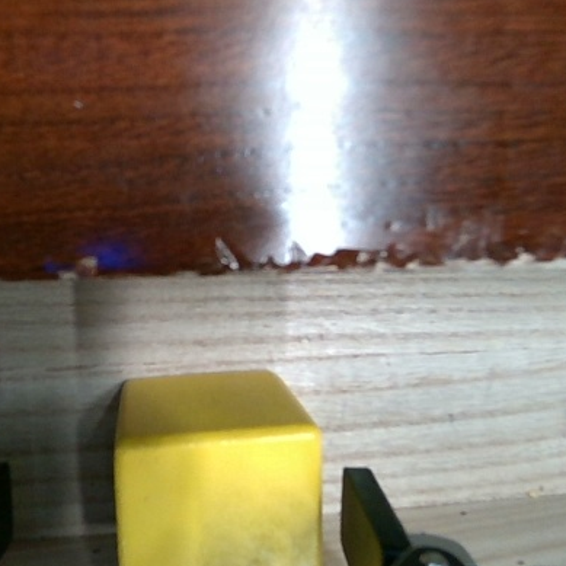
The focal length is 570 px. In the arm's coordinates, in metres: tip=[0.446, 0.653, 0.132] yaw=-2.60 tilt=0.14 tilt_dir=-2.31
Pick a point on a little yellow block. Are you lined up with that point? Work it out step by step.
Little yellow block: at (217, 448)
Going straight down, the gripper lands at: (181, 480)
Gap right in the picture: about 0.006 m
Gap up in the picture: about 0.022 m
Picture right, in the arm's axes = (cos(yaw), sin(yaw)) = (cos(-2.60), sin(-2.60)) = (-0.857, -0.516)
Picture up, in the arm's axes = (-sin(yaw), cos(yaw)) = (0.516, -0.857)
Move = gap right * picture right + gap up * picture up = 0.006 * (-0.857, -0.516) + 0.022 * (0.516, -0.857) = (0.006, -0.022) m
Goal = tip + move = (0.446, 0.653) + (0.006, -0.022) = (0.452, 0.631) m
Length of the move = sqrt(0.006^2 + (-0.022)^2) = 0.023 m
Lined up (within 0.02 m)? 0.023 >= 0.02, so no
